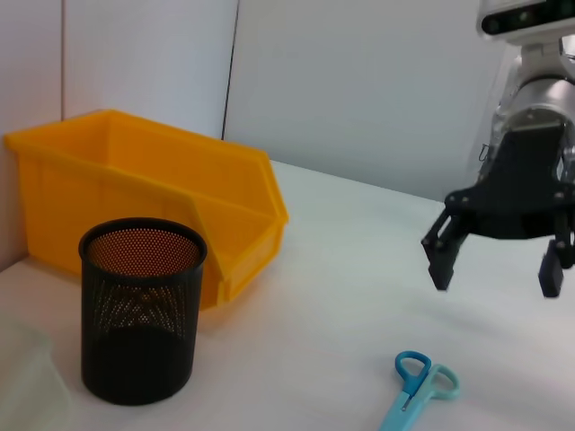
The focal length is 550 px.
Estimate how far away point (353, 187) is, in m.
0.82
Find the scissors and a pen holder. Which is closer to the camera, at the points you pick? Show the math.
Scissors: pixel (418, 387), depth ≈ 42.4 cm
Pen holder: pixel (141, 323), depth ≈ 34.7 cm
Compare the depths: 34.7 < 42.4
Closer to the camera: pen holder
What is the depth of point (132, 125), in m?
0.56
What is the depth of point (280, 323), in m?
0.48
